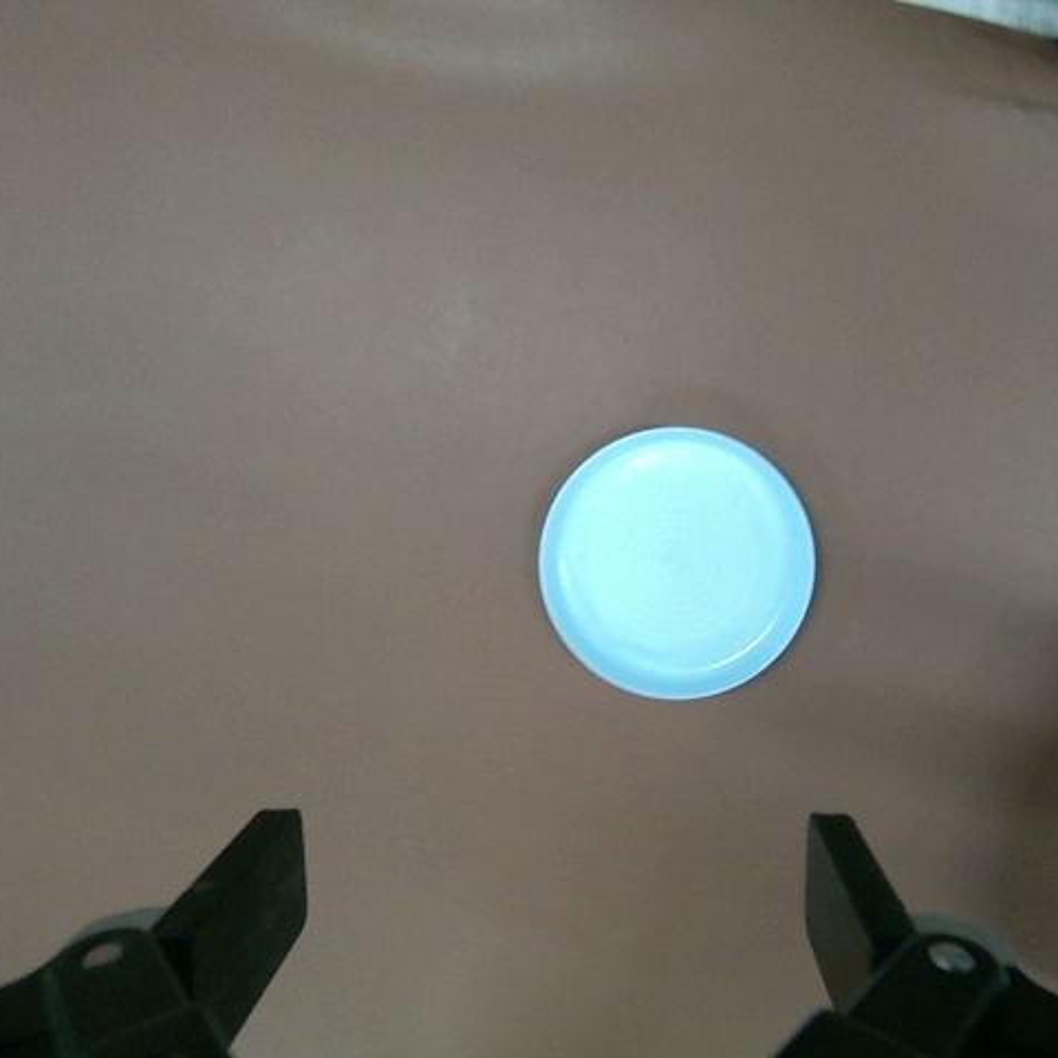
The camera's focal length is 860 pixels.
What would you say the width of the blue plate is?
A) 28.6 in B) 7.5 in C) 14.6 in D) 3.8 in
B) 7.5 in
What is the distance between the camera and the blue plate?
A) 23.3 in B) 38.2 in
A) 23.3 in
